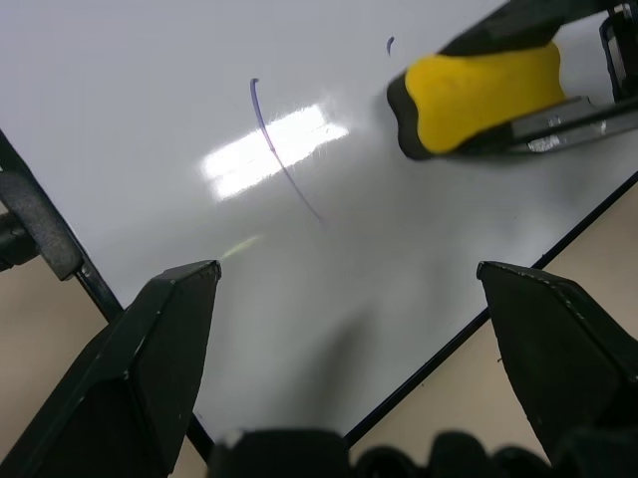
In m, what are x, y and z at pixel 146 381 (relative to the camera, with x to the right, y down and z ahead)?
(-0.028, 0.023, 0.062)

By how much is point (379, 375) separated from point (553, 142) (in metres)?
0.10

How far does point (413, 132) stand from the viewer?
144mm

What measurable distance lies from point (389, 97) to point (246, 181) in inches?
2.67

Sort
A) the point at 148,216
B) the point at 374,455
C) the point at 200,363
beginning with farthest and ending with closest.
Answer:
the point at 148,216 → the point at 200,363 → the point at 374,455

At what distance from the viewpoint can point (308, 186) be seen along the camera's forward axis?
0.14 meters

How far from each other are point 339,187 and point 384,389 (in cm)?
7.6

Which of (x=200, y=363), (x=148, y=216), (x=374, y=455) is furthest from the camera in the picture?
(x=148, y=216)

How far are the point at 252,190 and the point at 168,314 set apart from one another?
0.07 meters

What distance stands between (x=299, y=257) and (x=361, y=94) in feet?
0.23

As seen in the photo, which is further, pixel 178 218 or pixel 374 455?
pixel 178 218

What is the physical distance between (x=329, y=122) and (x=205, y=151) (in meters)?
0.05

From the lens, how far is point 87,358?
61 mm

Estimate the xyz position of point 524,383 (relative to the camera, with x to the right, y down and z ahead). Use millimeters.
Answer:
(44, 31, 83)

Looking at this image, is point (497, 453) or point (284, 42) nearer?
point (497, 453)

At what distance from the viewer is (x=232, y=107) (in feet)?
0.45

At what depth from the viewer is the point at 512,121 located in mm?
141

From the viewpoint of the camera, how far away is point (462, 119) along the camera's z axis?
0.472 feet

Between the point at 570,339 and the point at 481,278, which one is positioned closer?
the point at 570,339

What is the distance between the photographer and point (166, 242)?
0.12 meters

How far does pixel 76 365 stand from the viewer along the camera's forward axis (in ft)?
0.20

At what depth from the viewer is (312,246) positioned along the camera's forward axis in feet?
0.46

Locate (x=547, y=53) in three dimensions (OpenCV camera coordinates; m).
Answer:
(0.089, -0.073, 0.151)
